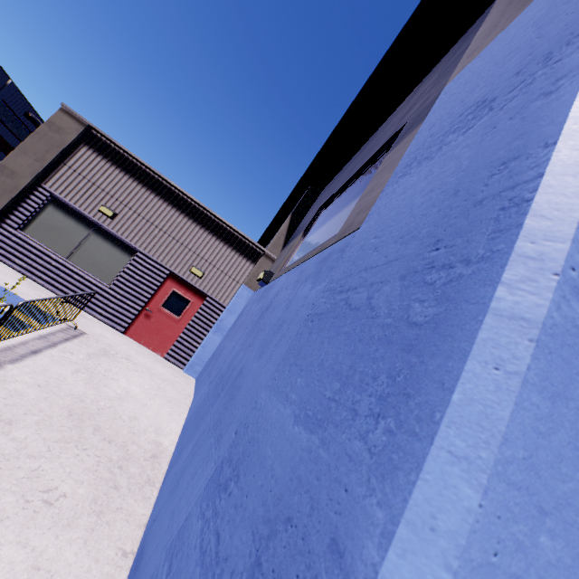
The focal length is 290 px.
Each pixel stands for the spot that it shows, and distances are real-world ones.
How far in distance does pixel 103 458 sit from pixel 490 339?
17.1 feet

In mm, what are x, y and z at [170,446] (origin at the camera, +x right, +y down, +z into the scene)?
(-2109, 2783, 5133)

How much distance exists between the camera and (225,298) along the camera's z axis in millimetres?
10344

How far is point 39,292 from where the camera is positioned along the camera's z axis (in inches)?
309

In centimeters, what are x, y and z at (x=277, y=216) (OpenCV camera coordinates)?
(-67, -397, 1580)

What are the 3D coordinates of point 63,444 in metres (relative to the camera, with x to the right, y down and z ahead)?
(-3.03, 2.09, 3.89)

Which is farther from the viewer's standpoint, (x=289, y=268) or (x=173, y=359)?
(x=173, y=359)

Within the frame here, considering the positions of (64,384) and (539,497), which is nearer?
(539,497)

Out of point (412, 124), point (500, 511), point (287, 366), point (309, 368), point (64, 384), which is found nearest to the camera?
point (500, 511)

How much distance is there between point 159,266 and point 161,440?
6.21 m

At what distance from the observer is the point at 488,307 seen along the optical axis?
49cm

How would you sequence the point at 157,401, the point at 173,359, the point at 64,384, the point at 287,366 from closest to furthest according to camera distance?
the point at 287,366 < the point at 64,384 < the point at 157,401 < the point at 173,359

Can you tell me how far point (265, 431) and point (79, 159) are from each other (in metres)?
11.9

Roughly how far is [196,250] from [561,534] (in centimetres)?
1064

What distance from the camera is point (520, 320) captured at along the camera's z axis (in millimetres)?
460

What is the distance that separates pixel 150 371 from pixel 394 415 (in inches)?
302

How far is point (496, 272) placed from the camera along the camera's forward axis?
0.52 m

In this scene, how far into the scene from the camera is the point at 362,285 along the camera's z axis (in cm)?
100

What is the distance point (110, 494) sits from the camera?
3.69 meters

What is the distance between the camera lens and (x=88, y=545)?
3.04 metres

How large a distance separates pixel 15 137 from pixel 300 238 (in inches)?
2068

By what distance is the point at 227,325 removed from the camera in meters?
10.0

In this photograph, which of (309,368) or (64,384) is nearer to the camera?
(309,368)
